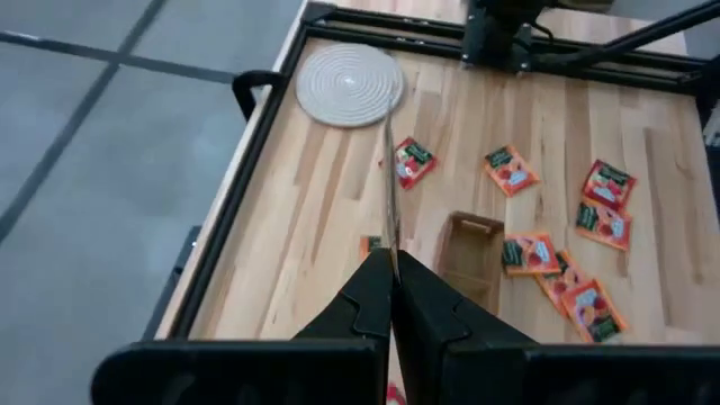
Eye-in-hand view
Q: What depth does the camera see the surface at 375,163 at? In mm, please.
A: 606 mm
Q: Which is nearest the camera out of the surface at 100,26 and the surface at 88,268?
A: the surface at 88,268
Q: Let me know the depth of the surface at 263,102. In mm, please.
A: 648 mm
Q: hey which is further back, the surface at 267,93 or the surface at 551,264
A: the surface at 267,93
